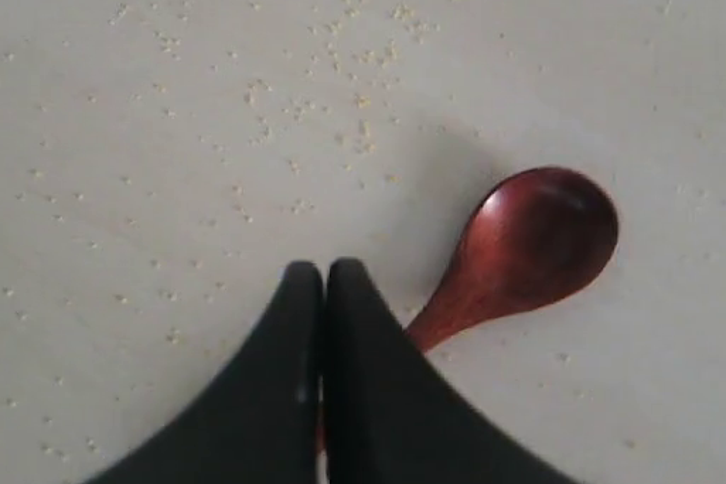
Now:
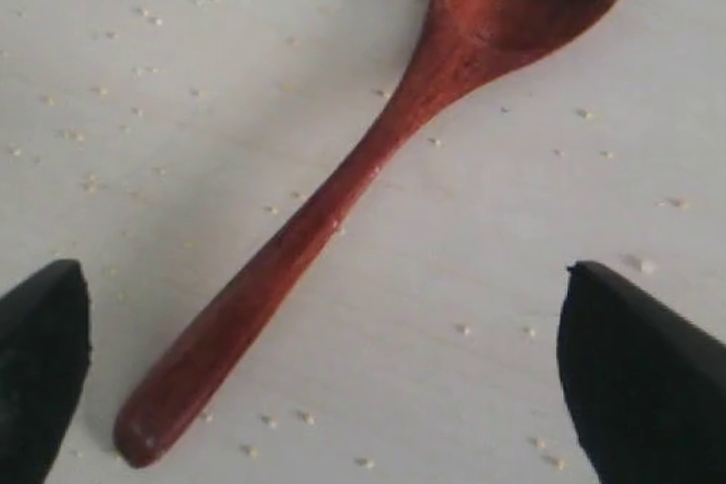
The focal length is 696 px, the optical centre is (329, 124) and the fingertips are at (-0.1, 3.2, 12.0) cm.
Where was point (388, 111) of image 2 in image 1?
[415, 324]
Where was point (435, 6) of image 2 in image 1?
[460, 251]
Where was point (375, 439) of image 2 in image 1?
out of view
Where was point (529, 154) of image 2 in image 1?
[519, 382]
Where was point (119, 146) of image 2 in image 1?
[201, 309]
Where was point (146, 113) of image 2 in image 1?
[227, 288]
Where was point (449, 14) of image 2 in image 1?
[470, 260]
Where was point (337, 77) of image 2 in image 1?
[377, 291]
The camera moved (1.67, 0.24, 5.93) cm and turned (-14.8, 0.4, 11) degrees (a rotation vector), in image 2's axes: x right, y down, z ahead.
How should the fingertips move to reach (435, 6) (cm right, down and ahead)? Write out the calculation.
Same point in image 1: (460, 251)
Lens distortion: small
Corrected for the turn = (460, 251) rotated by (14.8, -0.4, -11) degrees = (458, 44)
Parallax in y = 44 - 6 = 38 px
Pixels from centre = 44 - 124 = -80 px
Depth = (focal length * move down - pixels from centre * move ahead) / parallax = (696 * 0.24 - (-80) * 5.93) / 38 = (167.04 - (-474.4)) / 38 = 641.44 / 38 = 16.9 cm
Right of the camera = (x - centre x) * depth / focal length = (435 - 329) * 16.9 / 696 = 2.6 cm
Down from the camera = (y - centre y) * depth / focal length = (6 - 124) * 16.9 / 696 = -2.9 cm
Offset = (right, down, depth) - fingertips = (2.6, -2.9, 16.9) - (-0.1, 3.2, 12.0) = (2.7, -6.1, 4.9) cm
Between the fingers? no
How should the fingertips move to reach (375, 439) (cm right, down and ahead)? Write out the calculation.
Same point in image 1: out of view, so can't triangulate
Depth: about 16.7 cm
Right of the camera = (x - centre x) * depth / focal length = (375 - 329) * 16.7 / 696 = 1.1 cm
Down from the camera = (y - centre y) * depth / focal length = (439 - 124) * 16.7 / 696 = 7.6 cm
Offset = (right, down, depth) - fingertips = (1.1, 7.6, 16.7) - (-0.1, 3.2, 12.0) = (1.2, 4.4, 4.7) cm
Between the fingers? no
